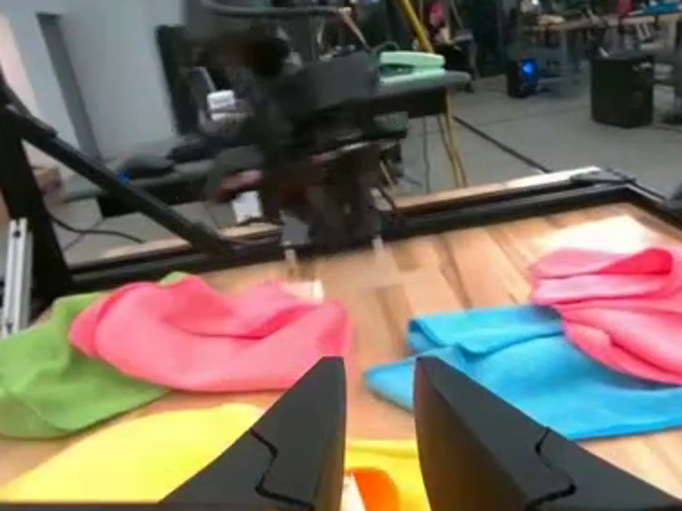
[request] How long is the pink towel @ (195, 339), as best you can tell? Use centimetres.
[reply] I'd guess 22.8 centimetres.
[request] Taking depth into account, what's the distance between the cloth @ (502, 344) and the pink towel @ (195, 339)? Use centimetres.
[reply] roughly 25.1 centimetres
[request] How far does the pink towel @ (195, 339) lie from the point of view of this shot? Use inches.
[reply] Close to 19.5 inches.
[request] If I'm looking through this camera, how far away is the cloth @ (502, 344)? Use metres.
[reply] Maybe 0.413 metres.
